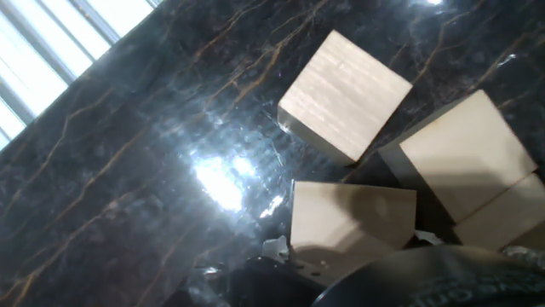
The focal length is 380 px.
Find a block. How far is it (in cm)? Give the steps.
Pixel: (343, 97)
Edge pixels: (301, 72), (379, 129)
Size in the image = sqrt((379 - 301)^2 + (129 - 72)^2) = 97 px
Real size: about 5.9 cm
Distance = focal length * real size / size in the image = 380 * 5.9 / 97 = 23.1 cm
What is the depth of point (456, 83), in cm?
29.2
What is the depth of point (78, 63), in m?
0.30
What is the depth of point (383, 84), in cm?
23.6
